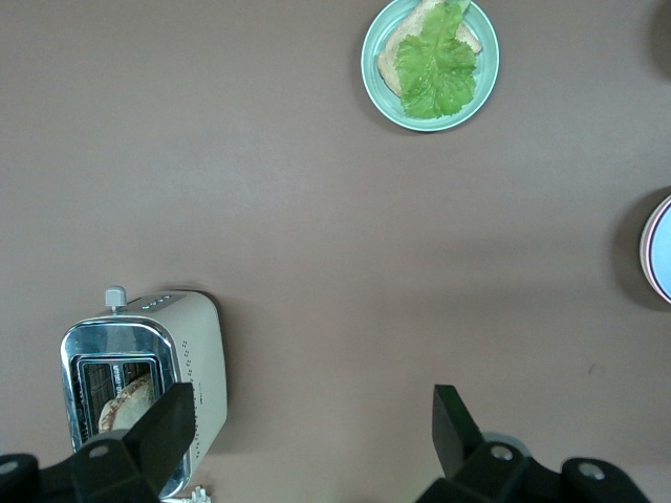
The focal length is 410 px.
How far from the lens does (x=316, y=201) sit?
25.29 inches

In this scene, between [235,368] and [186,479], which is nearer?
[186,479]

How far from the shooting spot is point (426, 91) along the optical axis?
588 millimetres

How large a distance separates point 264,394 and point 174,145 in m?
0.436

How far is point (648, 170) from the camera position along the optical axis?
613 millimetres

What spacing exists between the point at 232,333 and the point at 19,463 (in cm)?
59.3

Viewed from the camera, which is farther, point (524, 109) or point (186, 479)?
point (524, 109)

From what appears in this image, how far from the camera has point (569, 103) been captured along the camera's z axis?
1.988ft

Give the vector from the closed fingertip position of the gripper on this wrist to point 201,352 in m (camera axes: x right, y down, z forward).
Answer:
(-0.188, 0.078, 0.422)

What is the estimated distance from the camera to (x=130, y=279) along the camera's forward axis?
0.674 meters

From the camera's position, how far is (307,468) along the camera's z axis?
70.3 cm

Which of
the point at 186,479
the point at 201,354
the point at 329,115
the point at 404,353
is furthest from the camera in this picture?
the point at 404,353

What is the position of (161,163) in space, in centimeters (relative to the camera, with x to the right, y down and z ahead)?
(-28.3, -14.7, 64.7)

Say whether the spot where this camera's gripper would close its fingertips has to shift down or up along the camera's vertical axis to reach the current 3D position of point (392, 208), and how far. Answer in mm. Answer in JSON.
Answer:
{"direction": "up", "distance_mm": 137}

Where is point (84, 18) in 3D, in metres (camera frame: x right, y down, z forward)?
(-0.393, -0.368, 0.623)

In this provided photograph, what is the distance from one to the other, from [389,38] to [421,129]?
13.9 centimetres

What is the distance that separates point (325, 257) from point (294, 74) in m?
0.285

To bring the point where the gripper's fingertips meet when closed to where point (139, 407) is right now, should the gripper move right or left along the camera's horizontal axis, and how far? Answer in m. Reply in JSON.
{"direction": "left", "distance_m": 0.240}

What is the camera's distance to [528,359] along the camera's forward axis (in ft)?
2.162

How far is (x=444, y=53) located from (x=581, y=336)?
1.601ft

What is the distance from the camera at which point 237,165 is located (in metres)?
0.641

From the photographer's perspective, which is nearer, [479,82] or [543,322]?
[479,82]

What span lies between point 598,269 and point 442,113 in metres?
0.347

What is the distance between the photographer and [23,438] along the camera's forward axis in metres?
0.719

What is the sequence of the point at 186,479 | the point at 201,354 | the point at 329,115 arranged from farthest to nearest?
1. the point at 329,115
2. the point at 201,354
3. the point at 186,479

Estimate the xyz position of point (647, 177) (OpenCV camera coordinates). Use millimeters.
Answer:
(471, -120, 614)

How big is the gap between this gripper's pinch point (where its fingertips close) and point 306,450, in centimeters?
60.2
